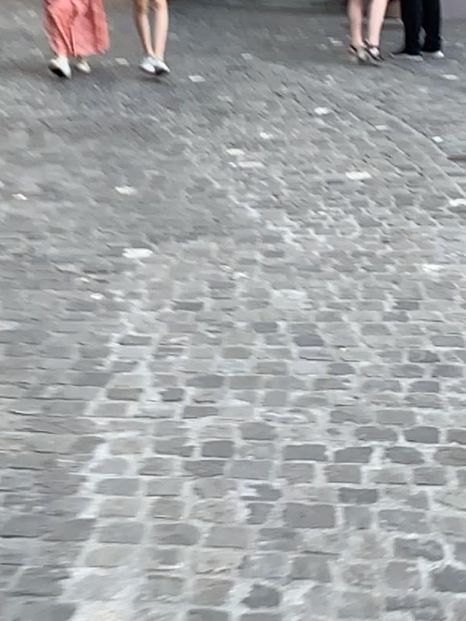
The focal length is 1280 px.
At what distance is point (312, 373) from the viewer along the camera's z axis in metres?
3.49

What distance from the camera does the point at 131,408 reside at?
3256mm

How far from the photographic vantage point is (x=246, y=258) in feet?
14.9

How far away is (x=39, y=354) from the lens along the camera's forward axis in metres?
3.62

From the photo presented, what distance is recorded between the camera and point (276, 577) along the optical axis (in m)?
2.48

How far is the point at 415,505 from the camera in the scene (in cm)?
276

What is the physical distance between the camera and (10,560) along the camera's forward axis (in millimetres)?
2544
